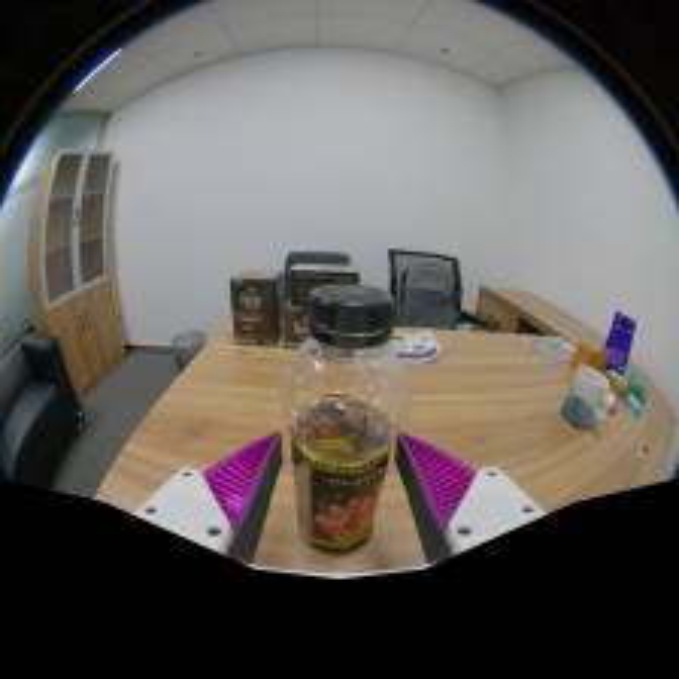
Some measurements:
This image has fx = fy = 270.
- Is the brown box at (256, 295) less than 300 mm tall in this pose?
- yes
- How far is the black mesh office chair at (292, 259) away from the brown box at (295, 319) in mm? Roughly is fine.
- 1039 mm
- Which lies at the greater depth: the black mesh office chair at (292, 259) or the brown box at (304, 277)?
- the black mesh office chair
